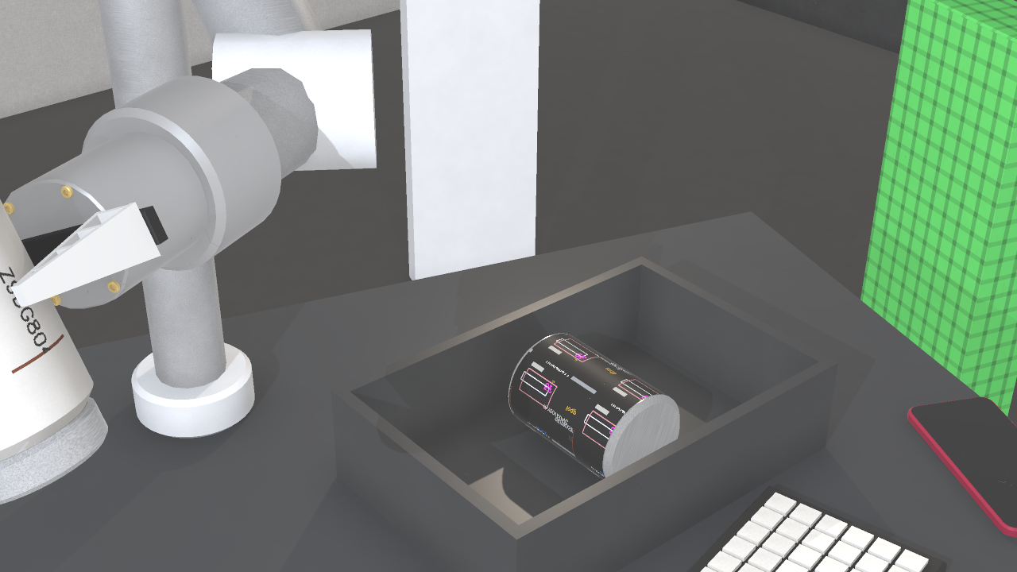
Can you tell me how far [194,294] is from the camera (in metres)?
0.992

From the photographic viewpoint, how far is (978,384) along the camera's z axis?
2.377 metres

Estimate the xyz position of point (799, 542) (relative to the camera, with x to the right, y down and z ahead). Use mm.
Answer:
(193, 169, 917)

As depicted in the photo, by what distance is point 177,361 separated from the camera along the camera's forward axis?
101.6cm

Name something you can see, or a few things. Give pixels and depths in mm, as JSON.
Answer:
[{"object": "can", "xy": [590, 405], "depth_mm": 957}]

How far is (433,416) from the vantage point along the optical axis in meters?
1.023

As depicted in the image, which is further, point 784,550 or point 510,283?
point 510,283

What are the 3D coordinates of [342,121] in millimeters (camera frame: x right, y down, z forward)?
(-78, -77, 649)

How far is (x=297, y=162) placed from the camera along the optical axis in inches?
25.39

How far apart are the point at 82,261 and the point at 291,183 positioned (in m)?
2.947

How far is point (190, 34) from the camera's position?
402.0 centimetres

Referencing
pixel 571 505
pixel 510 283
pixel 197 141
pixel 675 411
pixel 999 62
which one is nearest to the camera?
pixel 197 141

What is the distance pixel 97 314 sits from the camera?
2.876m

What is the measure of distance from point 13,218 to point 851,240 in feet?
9.204

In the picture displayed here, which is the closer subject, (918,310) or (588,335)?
(588,335)

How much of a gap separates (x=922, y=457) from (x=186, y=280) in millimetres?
550

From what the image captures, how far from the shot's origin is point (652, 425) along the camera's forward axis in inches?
37.75

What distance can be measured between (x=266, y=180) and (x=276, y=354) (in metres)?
0.550
